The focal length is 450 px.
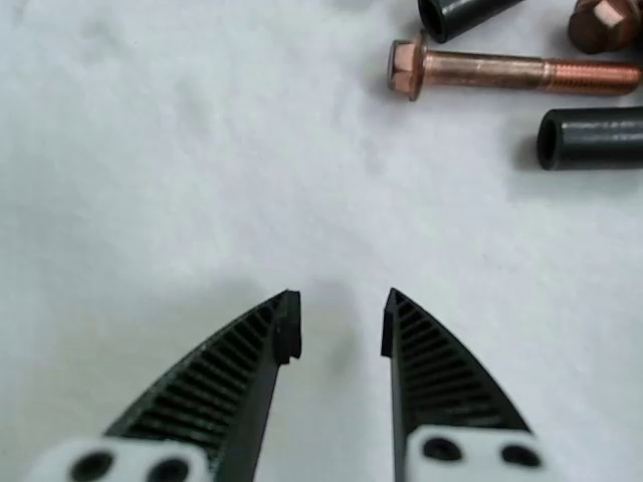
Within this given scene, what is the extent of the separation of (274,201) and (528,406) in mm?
97

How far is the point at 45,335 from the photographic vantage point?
0.15 m

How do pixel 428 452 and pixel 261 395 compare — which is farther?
pixel 261 395

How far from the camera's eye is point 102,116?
15.7 cm

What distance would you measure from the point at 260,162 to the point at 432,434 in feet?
0.33

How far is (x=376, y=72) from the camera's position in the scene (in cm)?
14.9

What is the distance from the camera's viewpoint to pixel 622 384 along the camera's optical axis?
0.423 ft

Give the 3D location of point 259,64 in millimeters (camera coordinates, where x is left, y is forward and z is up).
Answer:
(21, 154, 59)

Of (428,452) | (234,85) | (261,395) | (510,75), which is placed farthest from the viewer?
(234,85)

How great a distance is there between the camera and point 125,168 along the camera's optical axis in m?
0.15

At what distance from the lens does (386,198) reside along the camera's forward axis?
0.14m

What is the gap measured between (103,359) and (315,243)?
7.7cm

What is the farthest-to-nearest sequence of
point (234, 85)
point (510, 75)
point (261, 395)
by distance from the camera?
point (234, 85) → point (510, 75) → point (261, 395)

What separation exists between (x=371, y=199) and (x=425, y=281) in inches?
1.21

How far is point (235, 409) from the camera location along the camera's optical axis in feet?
0.28

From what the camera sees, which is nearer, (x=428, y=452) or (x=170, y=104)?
(x=428, y=452)

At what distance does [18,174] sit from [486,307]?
0.16m

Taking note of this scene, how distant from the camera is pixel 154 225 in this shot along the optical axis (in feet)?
0.49

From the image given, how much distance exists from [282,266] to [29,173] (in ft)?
0.31

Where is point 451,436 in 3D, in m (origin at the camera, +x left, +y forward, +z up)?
(-0.021, 0.075, -0.032)

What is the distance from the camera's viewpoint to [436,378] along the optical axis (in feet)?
0.31

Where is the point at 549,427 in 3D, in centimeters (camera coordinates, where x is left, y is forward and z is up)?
(-6.4, 12.9, -5.3)

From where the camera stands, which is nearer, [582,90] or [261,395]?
[261,395]
